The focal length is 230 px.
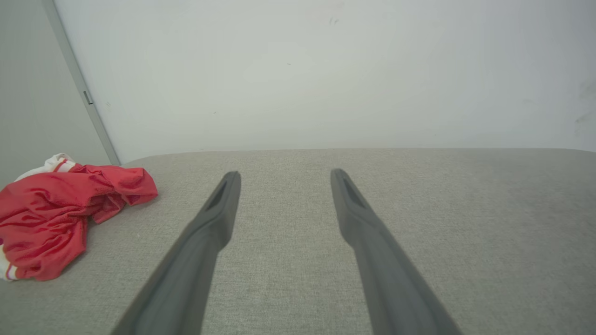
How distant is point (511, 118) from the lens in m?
0.62

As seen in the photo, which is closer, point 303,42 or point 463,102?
point 303,42

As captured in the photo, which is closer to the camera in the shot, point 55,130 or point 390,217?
point 390,217

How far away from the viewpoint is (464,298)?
19.5cm

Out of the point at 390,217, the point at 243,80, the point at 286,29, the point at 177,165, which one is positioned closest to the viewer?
the point at 390,217

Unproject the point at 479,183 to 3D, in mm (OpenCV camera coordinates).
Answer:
(283, 36, 344)

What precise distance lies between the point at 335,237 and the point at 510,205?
249 mm

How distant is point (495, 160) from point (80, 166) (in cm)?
67.7

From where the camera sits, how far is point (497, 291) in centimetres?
19.8

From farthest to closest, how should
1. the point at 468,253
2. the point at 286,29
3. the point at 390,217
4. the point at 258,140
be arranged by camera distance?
1. the point at 258,140
2. the point at 286,29
3. the point at 390,217
4. the point at 468,253

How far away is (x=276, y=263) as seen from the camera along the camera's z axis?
0.760ft

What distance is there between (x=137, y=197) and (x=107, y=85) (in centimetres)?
47.8

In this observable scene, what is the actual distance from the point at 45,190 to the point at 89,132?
0.46 metres

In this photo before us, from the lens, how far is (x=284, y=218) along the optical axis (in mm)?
286

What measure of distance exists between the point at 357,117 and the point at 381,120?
0.222 feet

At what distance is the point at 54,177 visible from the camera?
26.7 cm

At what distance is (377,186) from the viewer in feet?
1.12

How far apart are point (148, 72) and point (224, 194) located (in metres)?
0.66

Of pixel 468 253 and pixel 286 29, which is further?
pixel 286 29

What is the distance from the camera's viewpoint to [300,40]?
1.783 ft

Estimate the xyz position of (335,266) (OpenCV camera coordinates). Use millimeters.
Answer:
(38, 107, 226)

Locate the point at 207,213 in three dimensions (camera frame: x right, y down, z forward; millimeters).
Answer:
(-32, 19, 81)

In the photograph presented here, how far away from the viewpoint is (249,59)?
56.5 cm
